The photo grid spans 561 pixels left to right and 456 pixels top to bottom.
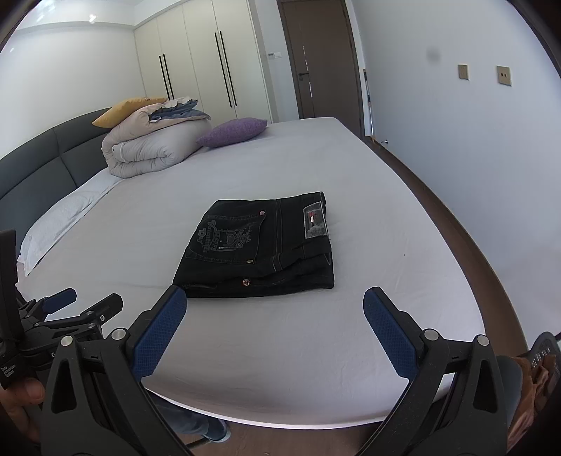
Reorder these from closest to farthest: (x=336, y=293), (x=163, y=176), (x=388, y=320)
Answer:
(x=388, y=320)
(x=336, y=293)
(x=163, y=176)

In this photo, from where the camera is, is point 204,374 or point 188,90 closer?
point 204,374

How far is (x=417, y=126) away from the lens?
1443mm

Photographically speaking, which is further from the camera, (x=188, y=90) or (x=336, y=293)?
(x=188, y=90)

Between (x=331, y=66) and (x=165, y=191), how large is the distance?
9.434 ft

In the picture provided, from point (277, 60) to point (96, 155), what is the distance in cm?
249.6

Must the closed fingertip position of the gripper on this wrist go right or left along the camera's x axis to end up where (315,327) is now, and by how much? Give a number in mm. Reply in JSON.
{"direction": "right", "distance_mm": 47}

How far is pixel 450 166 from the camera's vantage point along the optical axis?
108.9 centimetres

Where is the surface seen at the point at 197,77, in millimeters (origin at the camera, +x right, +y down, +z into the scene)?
(-962, -1799, 2039)

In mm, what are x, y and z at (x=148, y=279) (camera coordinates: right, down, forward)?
(-260, 106, 372)

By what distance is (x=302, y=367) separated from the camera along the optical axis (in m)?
0.209

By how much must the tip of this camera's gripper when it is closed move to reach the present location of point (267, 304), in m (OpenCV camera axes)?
(-0.015, 0.073, 0.160)

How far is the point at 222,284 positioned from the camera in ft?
0.998

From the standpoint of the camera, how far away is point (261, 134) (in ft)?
4.056

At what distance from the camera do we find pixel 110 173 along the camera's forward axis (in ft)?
3.840

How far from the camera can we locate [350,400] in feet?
0.541

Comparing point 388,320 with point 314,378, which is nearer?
point 388,320

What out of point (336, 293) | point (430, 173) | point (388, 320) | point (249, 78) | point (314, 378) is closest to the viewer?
point (388, 320)

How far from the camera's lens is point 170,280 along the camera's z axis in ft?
1.185

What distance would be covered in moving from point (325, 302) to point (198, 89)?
9.054ft

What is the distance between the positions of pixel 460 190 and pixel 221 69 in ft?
8.641

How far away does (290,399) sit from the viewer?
7.03 inches

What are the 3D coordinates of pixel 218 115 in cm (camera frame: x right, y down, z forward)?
(-71.7, -135.4, 234.3)

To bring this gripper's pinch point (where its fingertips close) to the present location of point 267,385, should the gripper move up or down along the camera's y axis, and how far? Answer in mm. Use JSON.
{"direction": "down", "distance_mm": 142}

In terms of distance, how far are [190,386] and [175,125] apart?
131.4cm

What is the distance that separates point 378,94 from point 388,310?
2.923 m

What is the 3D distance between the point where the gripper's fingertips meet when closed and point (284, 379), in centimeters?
15.3
